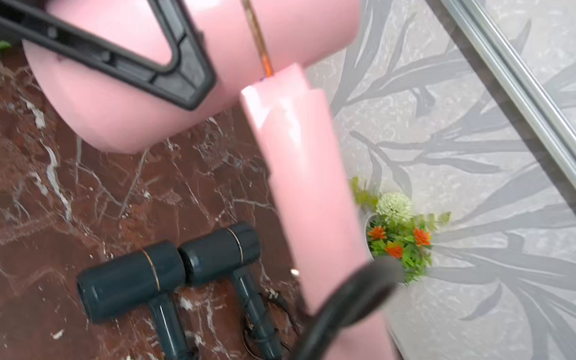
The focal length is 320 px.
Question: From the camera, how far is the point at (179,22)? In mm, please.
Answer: Roughly 107 mm.

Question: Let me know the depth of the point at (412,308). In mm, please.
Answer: It's 642 mm away.

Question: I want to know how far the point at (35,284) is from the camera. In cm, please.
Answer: It's roughly 35.3 cm from the lens.

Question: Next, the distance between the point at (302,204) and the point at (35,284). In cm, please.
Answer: That's roughly 39.6 cm.

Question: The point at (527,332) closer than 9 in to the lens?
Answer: no

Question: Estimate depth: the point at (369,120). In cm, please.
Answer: I'd say 65.9 cm.

